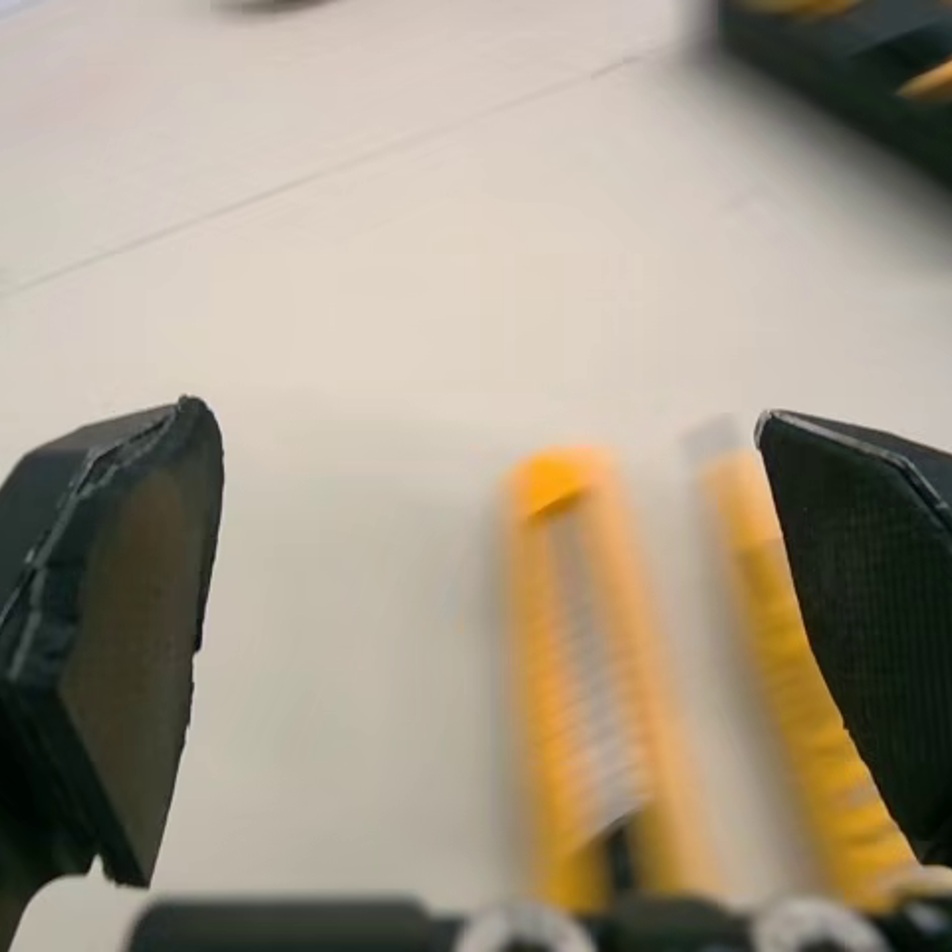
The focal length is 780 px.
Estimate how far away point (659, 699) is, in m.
0.173
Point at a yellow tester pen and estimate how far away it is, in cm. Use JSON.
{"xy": [615, 812], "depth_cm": 16.0}
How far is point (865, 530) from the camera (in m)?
0.076
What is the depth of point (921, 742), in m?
0.068
